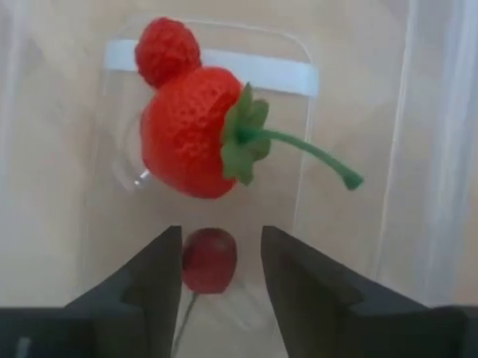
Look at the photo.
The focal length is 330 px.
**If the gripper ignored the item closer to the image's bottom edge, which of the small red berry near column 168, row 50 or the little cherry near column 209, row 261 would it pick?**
the small red berry

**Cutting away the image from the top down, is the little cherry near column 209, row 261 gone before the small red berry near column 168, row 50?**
no

